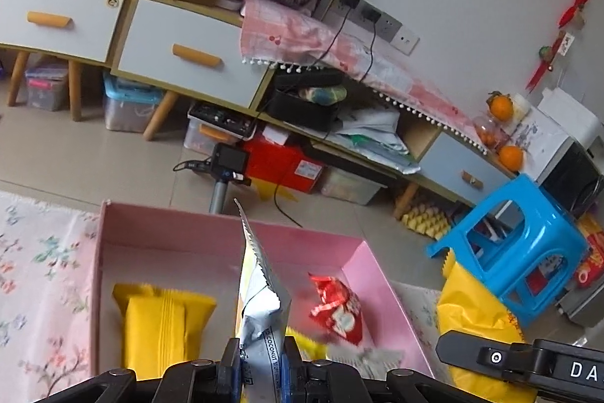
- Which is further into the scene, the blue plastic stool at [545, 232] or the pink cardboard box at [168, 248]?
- Looks like the blue plastic stool.
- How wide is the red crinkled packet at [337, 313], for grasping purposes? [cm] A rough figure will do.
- 4 centimetres, roughly.
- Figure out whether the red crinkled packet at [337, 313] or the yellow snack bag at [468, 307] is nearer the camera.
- The yellow snack bag, I think.
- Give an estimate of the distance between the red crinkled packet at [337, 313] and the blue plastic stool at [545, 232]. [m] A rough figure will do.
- Best guess: 0.91 metres.
